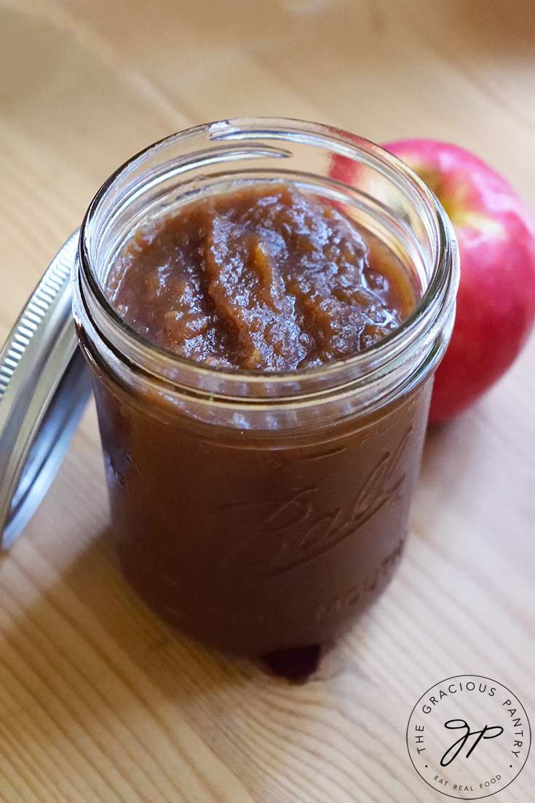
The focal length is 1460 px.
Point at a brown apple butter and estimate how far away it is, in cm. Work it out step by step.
Position in the image: (240, 480)
Opposite edges: (256, 187), (263, 653)
Size in pixels = sqrt((263 - 256)^2 + (653 - 187)^2) = 466 px
Physical size: about 10.9 cm
Distance = focal length * physical size / size in pixels = 1460 * 10.9 / 466 = 34.2 cm
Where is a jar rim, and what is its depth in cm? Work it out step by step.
Position in the image: (327, 370)
Opposite edges: (74, 277), (453, 242)
Size in pixels = sqrt((453 - 74)^2 + (277 - 242)^2) = 381 px
Physical size: about 8.4 cm
Distance = focal length * physical size / size in pixels = 1460 * 8.4 / 381 = 32.2 cm
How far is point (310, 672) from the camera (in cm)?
38.2
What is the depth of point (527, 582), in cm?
39.7
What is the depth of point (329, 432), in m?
0.31
